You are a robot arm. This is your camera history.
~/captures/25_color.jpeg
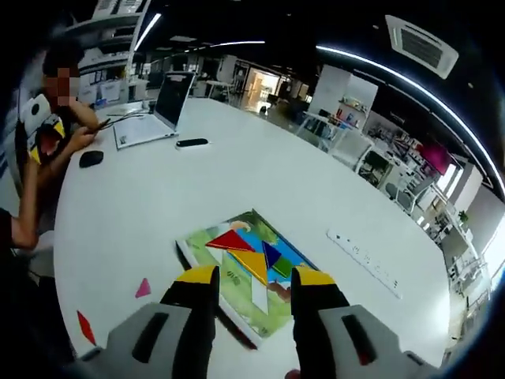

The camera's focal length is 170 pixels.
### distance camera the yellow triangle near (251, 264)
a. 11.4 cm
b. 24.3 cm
b. 24.3 cm

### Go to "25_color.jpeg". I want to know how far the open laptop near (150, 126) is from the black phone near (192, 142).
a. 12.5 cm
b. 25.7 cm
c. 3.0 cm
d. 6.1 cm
b. 25.7 cm

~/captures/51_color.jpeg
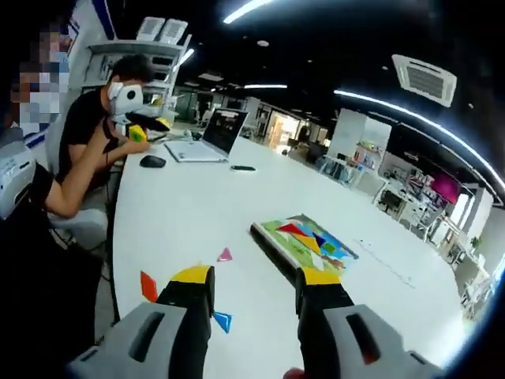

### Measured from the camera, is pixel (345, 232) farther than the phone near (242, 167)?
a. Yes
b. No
b. No

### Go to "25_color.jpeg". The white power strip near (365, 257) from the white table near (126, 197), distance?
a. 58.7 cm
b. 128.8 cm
a. 58.7 cm

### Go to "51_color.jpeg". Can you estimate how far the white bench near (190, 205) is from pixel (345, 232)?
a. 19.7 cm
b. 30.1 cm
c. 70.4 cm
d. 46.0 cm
d. 46.0 cm

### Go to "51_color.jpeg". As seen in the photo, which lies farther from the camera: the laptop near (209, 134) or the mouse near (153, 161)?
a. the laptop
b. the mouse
a. the laptop

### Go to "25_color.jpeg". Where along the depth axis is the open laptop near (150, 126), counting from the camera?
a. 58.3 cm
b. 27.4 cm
a. 58.3 cm

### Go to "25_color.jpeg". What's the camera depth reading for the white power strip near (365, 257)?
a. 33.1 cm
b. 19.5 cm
a. 33.1 cm

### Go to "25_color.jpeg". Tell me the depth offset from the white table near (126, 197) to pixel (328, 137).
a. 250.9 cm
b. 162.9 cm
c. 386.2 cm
c. 386.2 cm

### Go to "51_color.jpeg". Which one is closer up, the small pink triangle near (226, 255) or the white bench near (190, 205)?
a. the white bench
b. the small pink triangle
b. the small pink triangle

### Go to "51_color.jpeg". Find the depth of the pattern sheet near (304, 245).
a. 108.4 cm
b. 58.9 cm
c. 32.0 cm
c. 32.0 cm

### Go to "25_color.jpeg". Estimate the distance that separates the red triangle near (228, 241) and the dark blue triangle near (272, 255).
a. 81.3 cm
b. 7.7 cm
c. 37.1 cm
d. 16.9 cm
b. 7.7 cm

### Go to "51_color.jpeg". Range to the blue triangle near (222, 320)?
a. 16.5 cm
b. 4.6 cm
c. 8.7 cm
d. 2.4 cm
a. 16.5 cm

